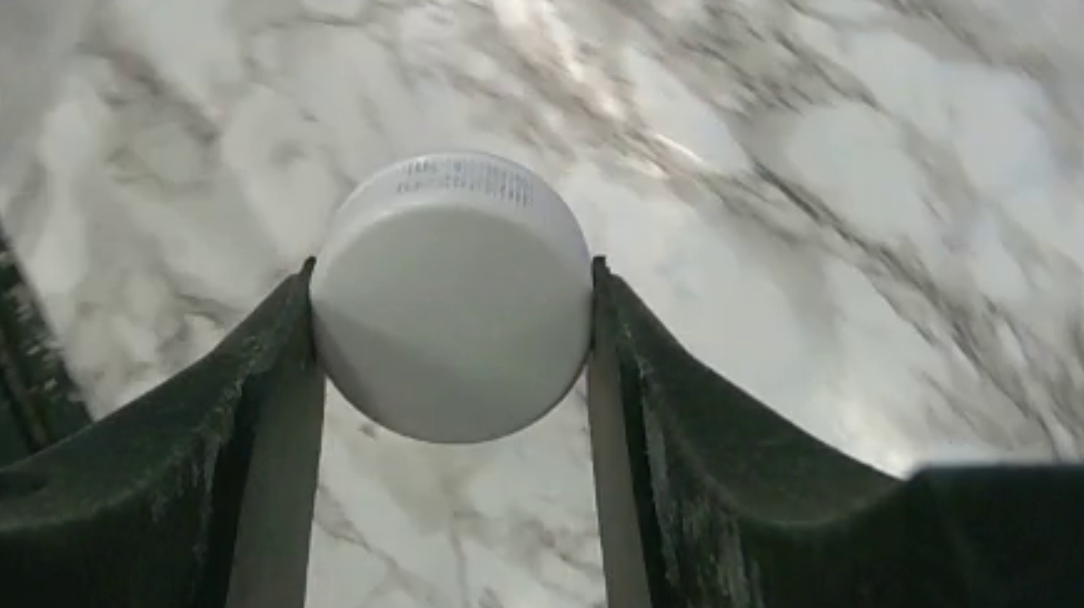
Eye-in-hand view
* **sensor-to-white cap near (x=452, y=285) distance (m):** 0.132
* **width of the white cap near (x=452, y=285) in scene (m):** 0.038
